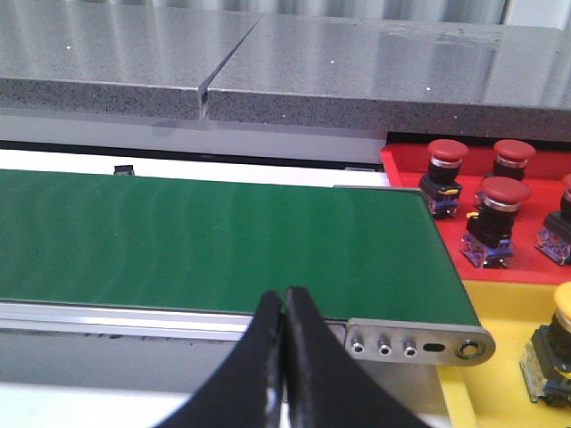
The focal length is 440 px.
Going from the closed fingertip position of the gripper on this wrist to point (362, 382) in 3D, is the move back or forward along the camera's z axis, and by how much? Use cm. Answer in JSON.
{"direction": "back", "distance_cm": 4.5}

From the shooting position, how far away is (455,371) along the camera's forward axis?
10.35 inches

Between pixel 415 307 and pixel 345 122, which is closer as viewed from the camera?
pixel 415 307

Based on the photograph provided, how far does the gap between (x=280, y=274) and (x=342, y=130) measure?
0.295 m

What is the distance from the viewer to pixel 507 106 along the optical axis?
0.487m

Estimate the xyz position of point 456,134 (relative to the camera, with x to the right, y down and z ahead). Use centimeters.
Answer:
(20.0, -8.0, 50.8)

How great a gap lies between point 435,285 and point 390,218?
2.95 inches

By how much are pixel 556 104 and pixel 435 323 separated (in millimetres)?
380

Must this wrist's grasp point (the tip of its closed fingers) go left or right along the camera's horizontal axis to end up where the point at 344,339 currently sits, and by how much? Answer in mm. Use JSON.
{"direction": "right", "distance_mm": 32}

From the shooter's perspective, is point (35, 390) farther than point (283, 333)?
Yes

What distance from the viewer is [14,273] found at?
0.265m

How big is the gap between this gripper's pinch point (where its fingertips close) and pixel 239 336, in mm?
142

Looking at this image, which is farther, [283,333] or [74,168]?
[74,168]

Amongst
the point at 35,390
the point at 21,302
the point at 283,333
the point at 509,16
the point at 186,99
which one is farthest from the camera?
the point at 509,16

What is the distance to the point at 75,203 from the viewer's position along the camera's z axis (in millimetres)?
334

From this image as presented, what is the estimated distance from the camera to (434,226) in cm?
32.9

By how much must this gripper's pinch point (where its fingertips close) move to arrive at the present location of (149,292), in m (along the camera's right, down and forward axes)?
(-0.080, 0.020, 0.139)

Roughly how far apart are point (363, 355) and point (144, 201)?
0.654 feet

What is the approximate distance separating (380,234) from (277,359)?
0.244 meters

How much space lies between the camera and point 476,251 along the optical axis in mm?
388

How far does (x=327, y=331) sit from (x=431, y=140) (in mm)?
478

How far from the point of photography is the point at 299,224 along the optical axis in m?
0.322

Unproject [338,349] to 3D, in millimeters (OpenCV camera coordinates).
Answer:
(11, 27, 83)

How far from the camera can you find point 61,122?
54.3 centimetres

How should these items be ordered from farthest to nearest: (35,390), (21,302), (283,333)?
(35,390) > (21,302) > (283,333)

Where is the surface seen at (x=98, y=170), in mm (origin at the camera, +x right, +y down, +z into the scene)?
(-220, -40, 529)

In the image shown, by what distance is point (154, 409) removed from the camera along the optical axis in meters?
0.271
